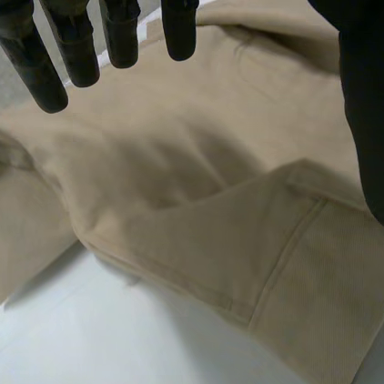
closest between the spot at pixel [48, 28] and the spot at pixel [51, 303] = spot at pixel [51, 303]
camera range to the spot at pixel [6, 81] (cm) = 65.5
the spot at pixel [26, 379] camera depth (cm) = 22.7
